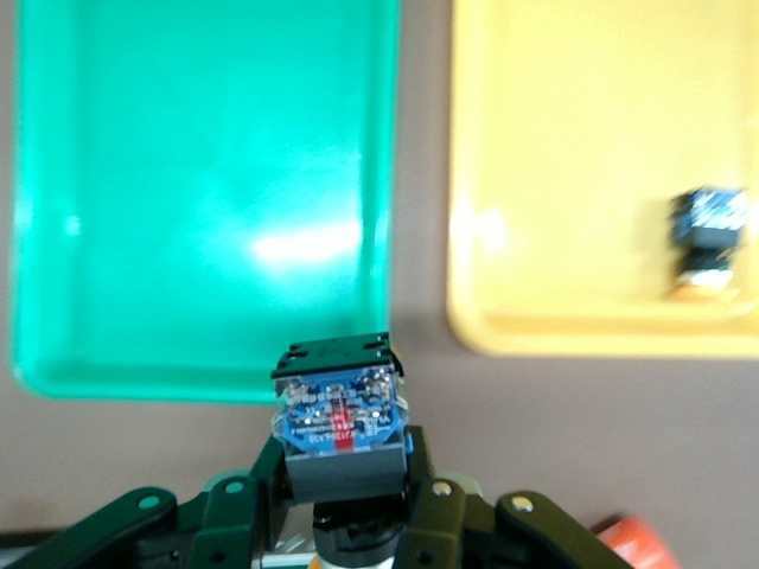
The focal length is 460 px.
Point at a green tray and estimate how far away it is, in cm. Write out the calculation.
Position in the image: (204, 157)
Edge pixels: (16, 194), (389, 203)
Apparent span = sqrt((389 - 16)**2 + (203 - 194)**2) = 373 px
Real span ~ 25.3 cm
Depth = focal length * real span / apparent span = 460 * 25.3 / 373 = 31.2 cm
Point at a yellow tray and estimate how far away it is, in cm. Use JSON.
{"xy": [601, 109], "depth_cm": 34.1}
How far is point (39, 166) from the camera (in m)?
0.31
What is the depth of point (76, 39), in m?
0.33
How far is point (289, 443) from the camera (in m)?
0.13
